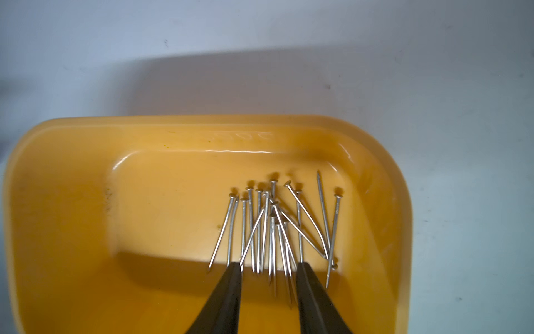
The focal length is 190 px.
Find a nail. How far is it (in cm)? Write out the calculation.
Position in the image: (232, 196)
Endpoints: (211, 265), (233, 193)
Span in pixels = √((233 − 211)² + (265 − 193)²) = 75 px
Actual span ≈ 6.7 cm
Depth = focal length × actual span / span in pixels = 190 × 6.7 / 75 = 17.0 cm
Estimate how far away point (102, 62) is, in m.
0.176
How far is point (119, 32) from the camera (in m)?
0.172
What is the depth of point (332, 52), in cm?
15.0
